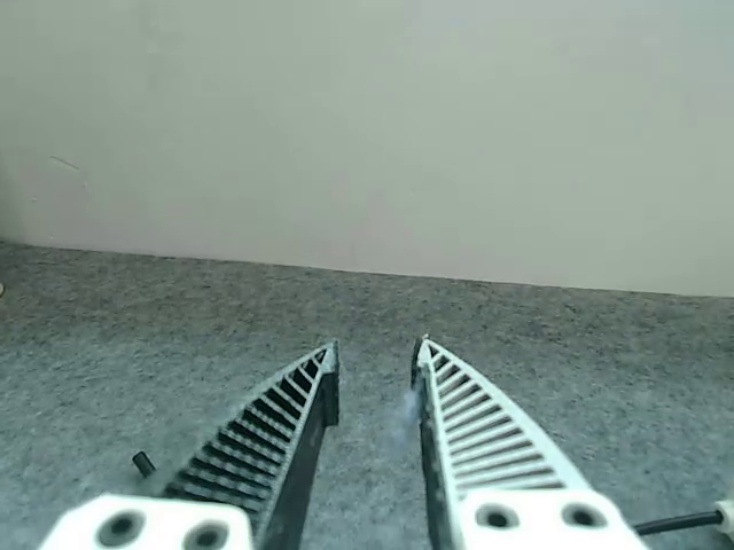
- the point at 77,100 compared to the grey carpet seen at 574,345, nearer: grey carpet seen at 574,345
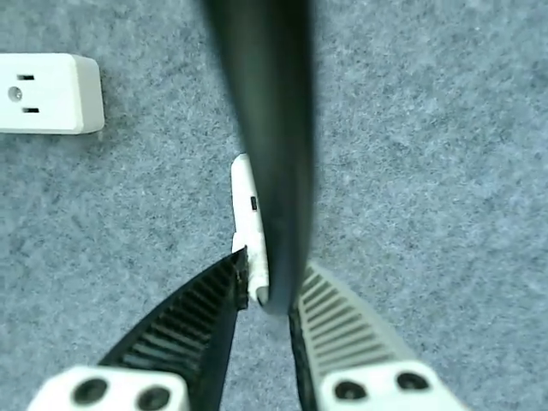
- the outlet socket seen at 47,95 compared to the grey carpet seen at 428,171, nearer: outlet socket
